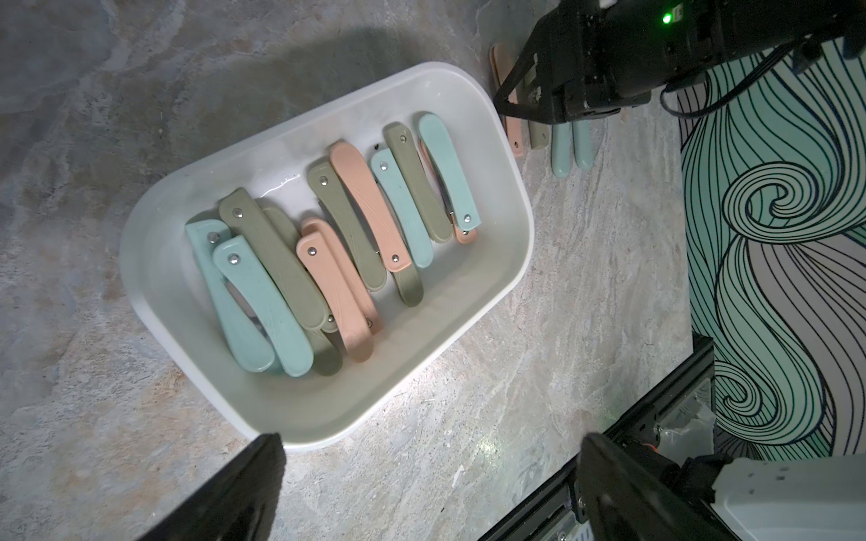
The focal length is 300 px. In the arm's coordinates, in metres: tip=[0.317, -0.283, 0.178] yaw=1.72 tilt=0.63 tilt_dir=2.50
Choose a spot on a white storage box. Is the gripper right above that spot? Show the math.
White storage box: pixel (311, 408)
Going straight down, the gripper lands at: (333, 335)
Offset right in the image ~ -0.020 m
Offset up in the image ~ -0.039 m
Image right, in the arm's axes = (cos(yaw), sin(yaw)) = (cos(1.72), sin(1.72)) = (-0.149, 0.989)
Image up, in the arm's axes = (-sin(yaw), cos(yaw)) = (-0.989, -0.149)
Move = offset right * image right + offset up * image up = -0.020 * (-0.149, 0.989) + (-0.039) * (-0.989, -0.149) = (0.042, -0.014) m
Target = tip + move = (0.317, -0.283) + (0.042, -0.014) = (0.359, -0.297) m
Length of the move = sqrt(0.042**2 + (-0.014)**2) = 0.044 m
Lined up (within 0.02 m)? 0.044 >= 0.02, so no
